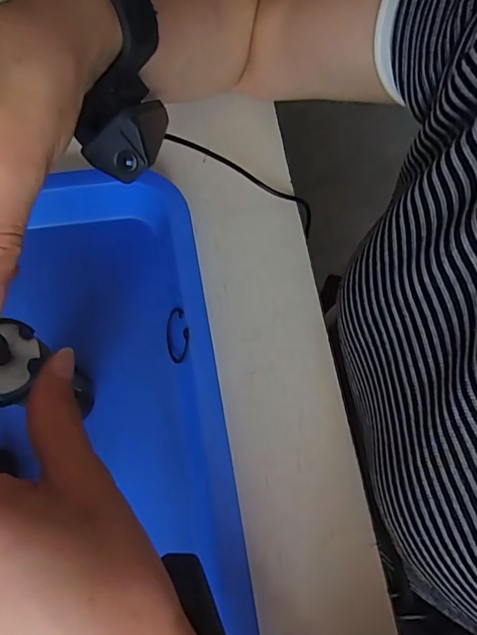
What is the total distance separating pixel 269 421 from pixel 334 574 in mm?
95

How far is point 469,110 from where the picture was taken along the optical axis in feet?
0.77

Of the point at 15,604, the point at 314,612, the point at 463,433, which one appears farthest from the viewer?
the point at 314,612

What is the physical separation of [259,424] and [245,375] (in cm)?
3.3

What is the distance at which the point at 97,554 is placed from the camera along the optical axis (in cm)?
12.5

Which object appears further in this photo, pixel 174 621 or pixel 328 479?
pixel 328 479

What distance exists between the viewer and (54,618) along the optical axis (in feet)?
0.37

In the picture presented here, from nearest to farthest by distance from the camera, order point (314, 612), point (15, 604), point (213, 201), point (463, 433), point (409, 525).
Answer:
point (15, 604), point (463, 433), point (409, 525), point (314, 612), point (213, 201)

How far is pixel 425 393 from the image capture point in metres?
0.24

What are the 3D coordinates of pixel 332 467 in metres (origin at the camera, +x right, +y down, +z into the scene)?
(0.058, 0.095, 0.302)

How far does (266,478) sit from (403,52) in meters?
0.26

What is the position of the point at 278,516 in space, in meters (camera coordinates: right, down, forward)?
(0.023, 0.124, 0.292)

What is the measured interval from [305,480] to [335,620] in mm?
77

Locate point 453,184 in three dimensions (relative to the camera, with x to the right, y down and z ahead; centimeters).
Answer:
(10.3, -6.6, 23.6)

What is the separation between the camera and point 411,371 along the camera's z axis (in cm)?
24.9

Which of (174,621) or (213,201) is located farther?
(213,201)

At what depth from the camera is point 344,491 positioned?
298 millimetres

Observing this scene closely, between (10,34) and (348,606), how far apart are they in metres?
0.33

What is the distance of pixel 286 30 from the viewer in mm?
299

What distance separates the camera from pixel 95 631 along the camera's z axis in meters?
0.12

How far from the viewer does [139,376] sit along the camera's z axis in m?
0.30

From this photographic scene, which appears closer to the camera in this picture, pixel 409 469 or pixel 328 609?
pixel 409 469

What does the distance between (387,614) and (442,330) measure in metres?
0.17
